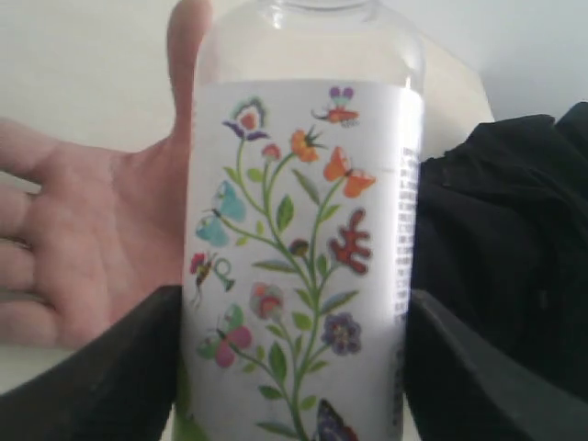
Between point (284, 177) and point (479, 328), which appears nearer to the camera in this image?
point (284, 177)

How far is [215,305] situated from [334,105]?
0.154 ft

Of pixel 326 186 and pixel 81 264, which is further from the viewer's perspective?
pixel 81 264

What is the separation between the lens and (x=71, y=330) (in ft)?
0.61

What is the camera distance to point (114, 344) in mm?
85

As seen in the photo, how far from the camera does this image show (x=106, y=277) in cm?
19.5

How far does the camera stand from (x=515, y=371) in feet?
0.26

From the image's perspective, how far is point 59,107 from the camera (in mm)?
260

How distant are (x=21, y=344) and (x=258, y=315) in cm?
14.2

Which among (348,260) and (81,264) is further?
(81,264)

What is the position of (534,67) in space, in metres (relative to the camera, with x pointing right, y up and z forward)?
(0.386, 0.212, 0.730)

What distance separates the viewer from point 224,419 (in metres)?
0.09

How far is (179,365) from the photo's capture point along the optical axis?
0.11 m

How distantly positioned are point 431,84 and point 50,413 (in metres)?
0.61

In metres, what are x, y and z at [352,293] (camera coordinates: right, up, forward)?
(0.012, -0.018, 0.089)

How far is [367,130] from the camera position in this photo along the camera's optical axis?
90 millimetres

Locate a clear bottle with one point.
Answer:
[303,230]
